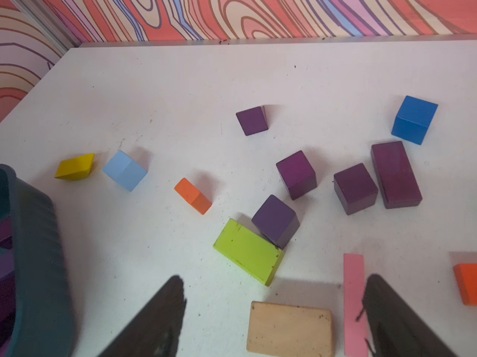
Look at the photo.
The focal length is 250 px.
<question>Point the gripper at the plain wooden block at <292, 333>: going by the camera picture, up or down?</question>
<answer>down</answer>
<question>Should the TCP slide left or right to align with the single purple cube at <295, 175>?</question>
<answer>right</answer>
<question>Gripper-to-thin pink slab alignment offset, please. (Unit: centimeters) Roughly is fine. Just the number. Use signs: + is right and down.</question>
<answer>(6, 9)</answer>
<question>Does the ray from the fingers go within 4.3 centimeters of the lime block at <248, 250>?</question>
<answer>No</answer>
<question>Determine if the end effector, advanced 6.5 centimeters along its pointing direction, would still be short of the plain wooden block at <292, 333>.</question>
<answer>No</answer>
<question>distance from fingertips to the paired purple cube at <355, 188>? (Unit: centimeters) Roughly is fine. Just the number.</question>
<answer>15</answer>
<question>How far forward of the tool tip is the purple cuboid, along the tool axis? (Unit: centimeters) Roughly is fine. Just the number.</question>
<answer>14</answer>
